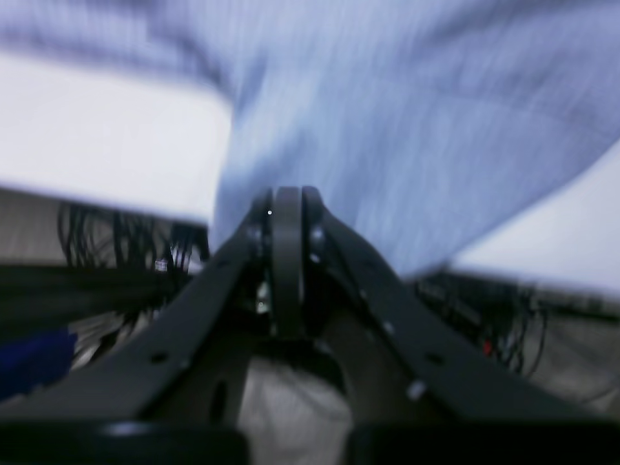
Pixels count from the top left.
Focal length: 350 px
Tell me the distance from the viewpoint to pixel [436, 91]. I'd estimate 0.196 metres.
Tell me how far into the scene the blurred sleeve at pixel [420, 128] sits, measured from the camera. The blurred sleeve at pixel [420, 128] sits about 0.193 metres away.
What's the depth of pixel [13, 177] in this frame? 0.174 metres or so.
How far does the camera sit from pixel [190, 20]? Its depth is about 0.183 metres.
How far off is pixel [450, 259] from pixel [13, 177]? Around 0.224 metres, point to point.
